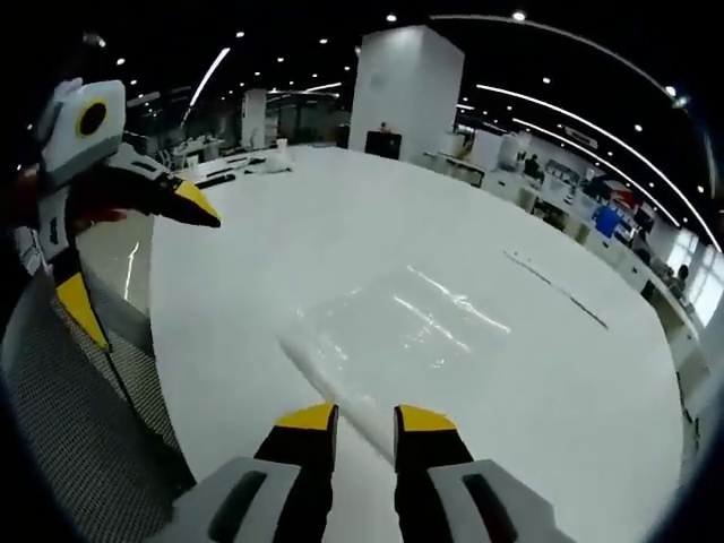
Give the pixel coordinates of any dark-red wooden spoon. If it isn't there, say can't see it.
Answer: can't see it
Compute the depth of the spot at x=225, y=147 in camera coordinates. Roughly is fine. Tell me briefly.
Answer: 434cm.
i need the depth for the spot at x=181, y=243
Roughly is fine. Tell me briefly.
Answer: 34cm.
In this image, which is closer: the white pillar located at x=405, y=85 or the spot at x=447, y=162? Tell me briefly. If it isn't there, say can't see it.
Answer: The white pillar located at x=405, y=85.
